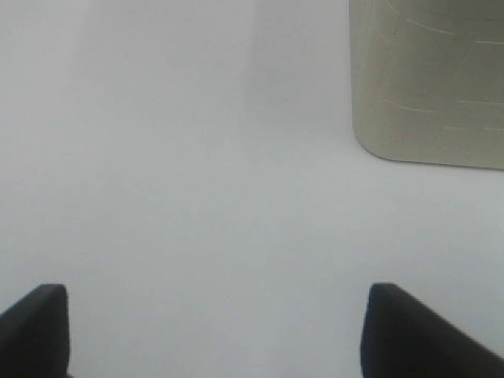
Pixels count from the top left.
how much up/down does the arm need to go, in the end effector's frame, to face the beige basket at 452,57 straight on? Up by 3.2 centimeters.
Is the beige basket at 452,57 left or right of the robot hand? Right.
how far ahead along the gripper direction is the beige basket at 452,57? 20.3 centimeters.
